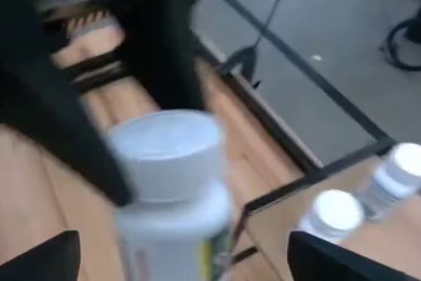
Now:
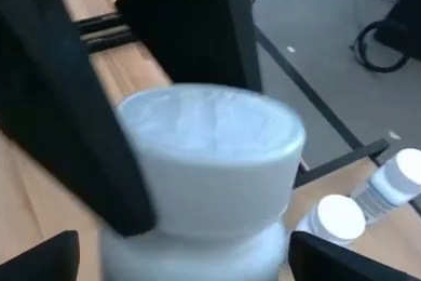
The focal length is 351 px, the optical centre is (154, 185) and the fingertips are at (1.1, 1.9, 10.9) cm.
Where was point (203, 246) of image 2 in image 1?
[171, 207]
